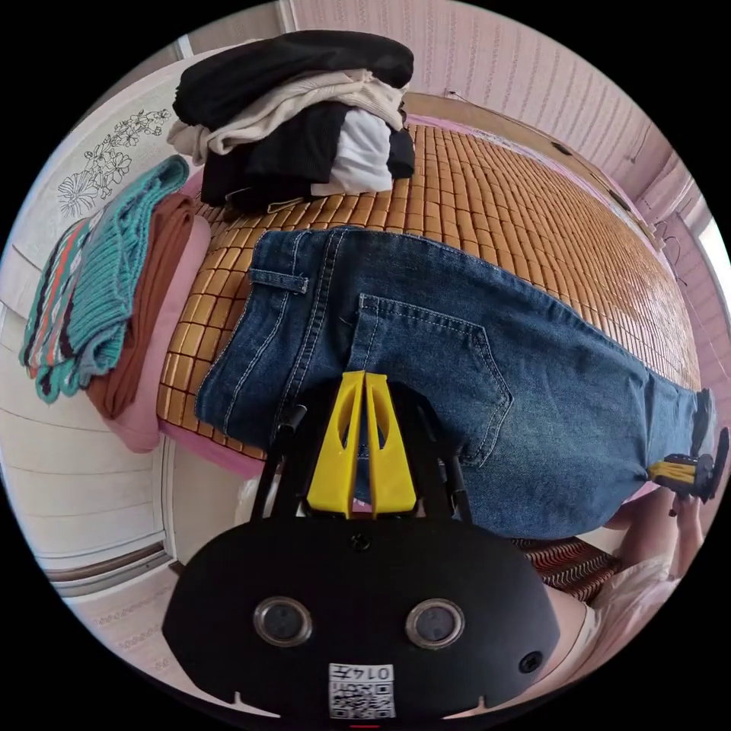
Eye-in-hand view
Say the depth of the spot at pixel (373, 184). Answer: ~0.216 m
